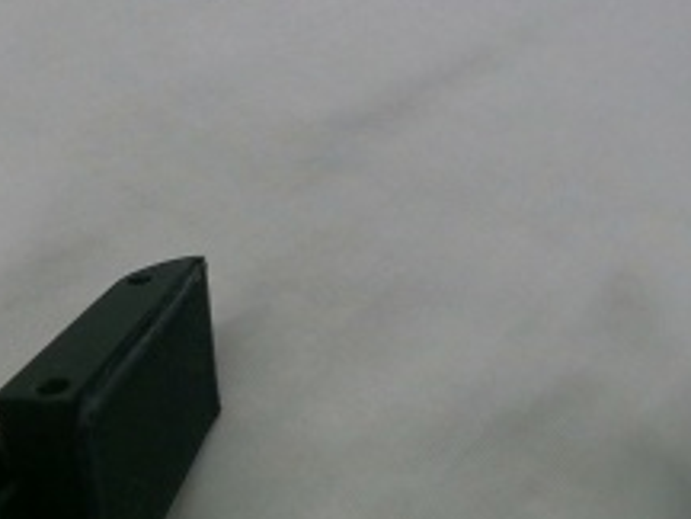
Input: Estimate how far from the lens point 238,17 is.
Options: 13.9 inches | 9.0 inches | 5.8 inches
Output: 5.8 inches
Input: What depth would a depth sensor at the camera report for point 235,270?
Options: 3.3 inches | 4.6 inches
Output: 4.6 inches
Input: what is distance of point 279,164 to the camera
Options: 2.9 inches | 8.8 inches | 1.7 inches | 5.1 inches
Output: 5.1 inches
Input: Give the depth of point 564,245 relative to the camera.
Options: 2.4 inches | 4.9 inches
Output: 4.9 inches
